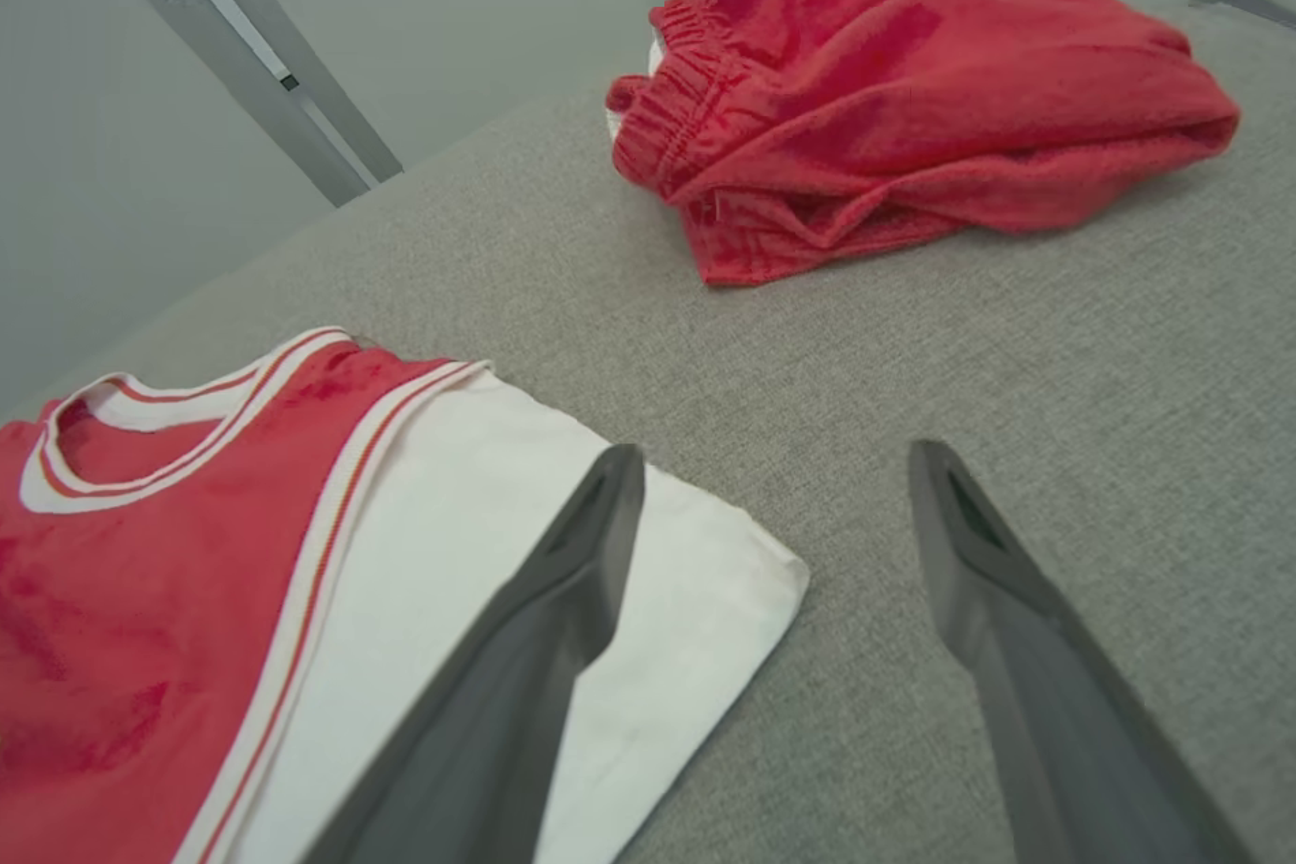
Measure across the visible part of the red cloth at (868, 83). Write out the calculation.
Real size ~ 14.7 cm
Opposite edges: (620, 129), (1172, 28)
Size in the image = sqrt((1172 - 620)**2 + (129 - 28)**2) = 561 px
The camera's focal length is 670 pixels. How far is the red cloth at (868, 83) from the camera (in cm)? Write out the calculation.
Depth = focal length * real size / size in the image = 670 * 14.7 / 561 = 17.6 cm
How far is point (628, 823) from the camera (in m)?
0.12
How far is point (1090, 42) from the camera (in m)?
0.17
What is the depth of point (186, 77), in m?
0.55
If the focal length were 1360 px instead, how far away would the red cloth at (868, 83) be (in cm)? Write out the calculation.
Depth = focal length * real size / size in the image = 1360 * 14.7 / 561 = 35.6 cm
